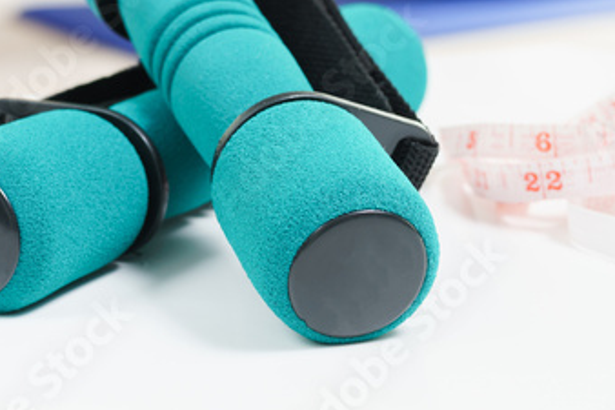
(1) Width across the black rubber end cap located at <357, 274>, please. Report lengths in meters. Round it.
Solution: Maybe 0.04 meters.
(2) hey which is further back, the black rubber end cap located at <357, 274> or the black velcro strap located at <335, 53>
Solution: The black velcro strap, I'd say.
